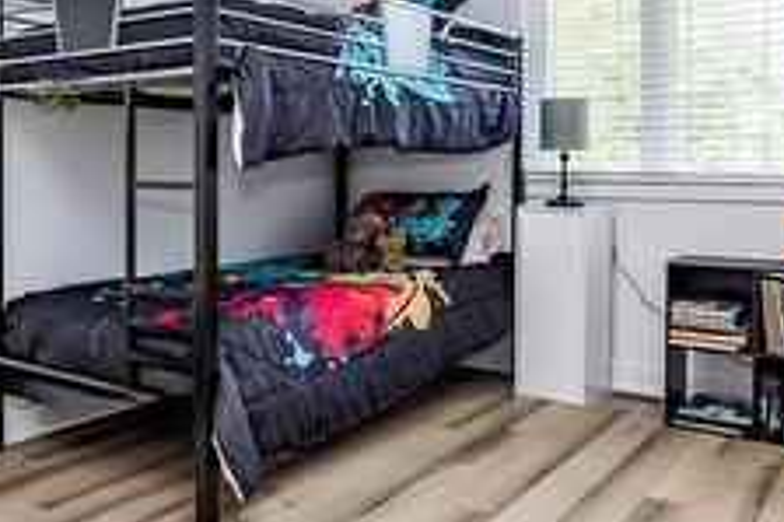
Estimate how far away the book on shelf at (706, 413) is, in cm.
304.2
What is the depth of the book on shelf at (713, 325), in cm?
301.4
